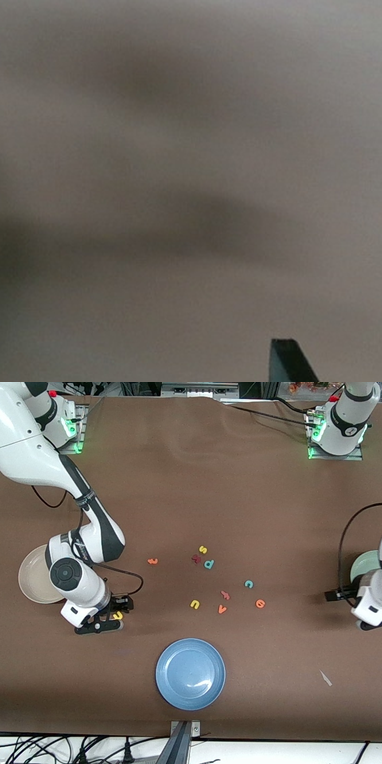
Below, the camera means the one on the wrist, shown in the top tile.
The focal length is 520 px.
Find the depth of the surface at (x=126, y=108). about 0.221 meters
From where this photo was taken, how far away is the surface at (x=84, y=321)? about 0.265 meters
Between the surface at (x=126, y=108) and the surface at (x=219, y=97), how far is it? about 0.040 meters
Is the surface at (x=70, y=248) less than 0.1 meters out from the lens? no
From this vantage point, how far off is the surface at (x=249, y=4)? about 0.206 meters
Compute the depth of the surface at (x=21, y=230) in camera coordinates. about 0.242 meters
